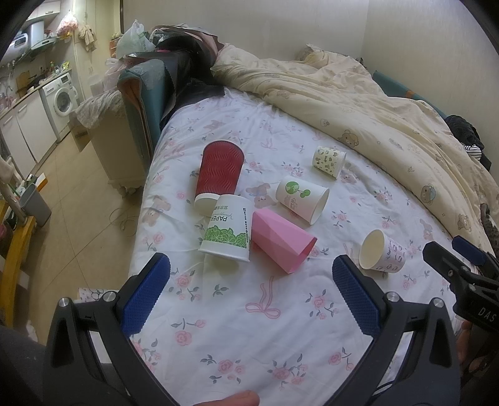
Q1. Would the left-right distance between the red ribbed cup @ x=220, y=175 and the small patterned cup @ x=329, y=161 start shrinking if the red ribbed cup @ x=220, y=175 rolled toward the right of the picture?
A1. yes

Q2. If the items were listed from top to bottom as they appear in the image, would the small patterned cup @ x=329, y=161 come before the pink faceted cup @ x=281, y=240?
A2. yes

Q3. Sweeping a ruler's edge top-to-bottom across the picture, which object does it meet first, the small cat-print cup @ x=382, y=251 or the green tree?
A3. the green tree

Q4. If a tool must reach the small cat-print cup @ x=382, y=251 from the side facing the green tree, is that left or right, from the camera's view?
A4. left

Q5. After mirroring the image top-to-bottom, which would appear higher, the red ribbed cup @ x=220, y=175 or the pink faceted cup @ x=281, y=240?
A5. the pink faceted cup

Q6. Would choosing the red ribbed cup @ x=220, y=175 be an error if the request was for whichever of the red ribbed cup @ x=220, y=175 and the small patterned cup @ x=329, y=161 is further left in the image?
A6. no

